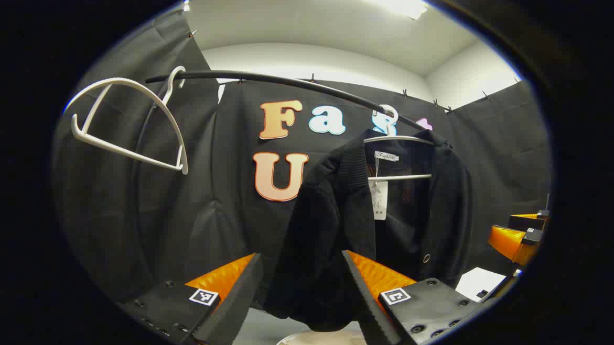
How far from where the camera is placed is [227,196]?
2.965 feet

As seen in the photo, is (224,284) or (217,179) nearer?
(224,284)

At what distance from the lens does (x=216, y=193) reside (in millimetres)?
884

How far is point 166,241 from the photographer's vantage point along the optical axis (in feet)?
1.65

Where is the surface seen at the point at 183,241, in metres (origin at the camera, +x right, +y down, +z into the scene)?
(-0.620, 0.386, 0.604)

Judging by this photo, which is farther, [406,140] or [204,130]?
[204,130]

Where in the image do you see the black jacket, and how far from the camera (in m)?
(333,234), 0.291 m

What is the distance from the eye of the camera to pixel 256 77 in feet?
0.83

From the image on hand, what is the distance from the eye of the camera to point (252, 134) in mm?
964

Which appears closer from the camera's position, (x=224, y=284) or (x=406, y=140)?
(x=224, y=284)

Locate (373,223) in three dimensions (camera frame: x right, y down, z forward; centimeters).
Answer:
(11.8, 10.2, 26.8)

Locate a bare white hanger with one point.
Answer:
(129, 124)

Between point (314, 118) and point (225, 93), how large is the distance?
2.293 feet

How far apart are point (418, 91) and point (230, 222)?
223.7cm

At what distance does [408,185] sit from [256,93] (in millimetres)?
1112

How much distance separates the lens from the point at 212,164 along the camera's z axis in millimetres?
901

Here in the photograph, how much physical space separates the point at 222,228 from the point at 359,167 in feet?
2.94

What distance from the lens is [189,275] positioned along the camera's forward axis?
0.54 m

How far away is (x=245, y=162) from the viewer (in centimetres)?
94.8
